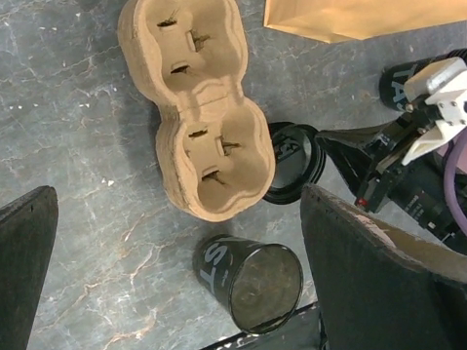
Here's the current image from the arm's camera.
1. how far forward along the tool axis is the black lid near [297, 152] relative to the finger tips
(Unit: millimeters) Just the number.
215
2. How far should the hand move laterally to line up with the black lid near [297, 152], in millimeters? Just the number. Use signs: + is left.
-136
